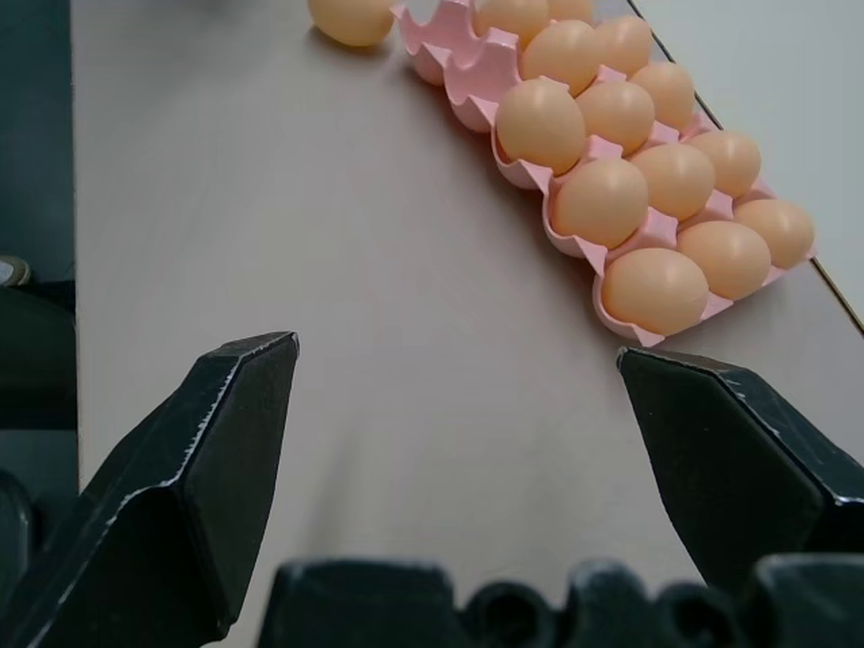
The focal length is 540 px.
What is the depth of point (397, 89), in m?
0.299
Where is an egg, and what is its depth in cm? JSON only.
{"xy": [655, 289], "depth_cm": 22.1}
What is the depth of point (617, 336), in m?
0.250
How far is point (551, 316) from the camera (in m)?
0.246
